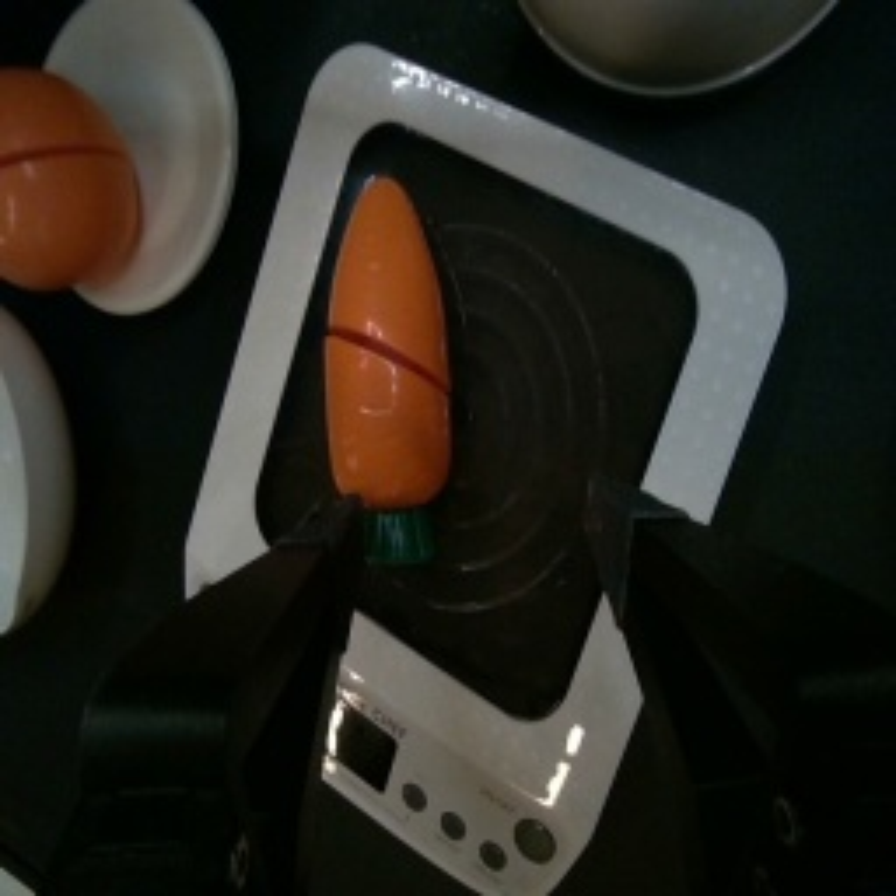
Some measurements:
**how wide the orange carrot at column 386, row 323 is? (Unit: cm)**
3.7 cm

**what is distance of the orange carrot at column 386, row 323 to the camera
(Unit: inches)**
6.5 in

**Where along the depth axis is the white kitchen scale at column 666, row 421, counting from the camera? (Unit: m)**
0.160 m

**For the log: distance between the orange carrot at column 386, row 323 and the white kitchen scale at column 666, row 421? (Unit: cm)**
8.5 cm

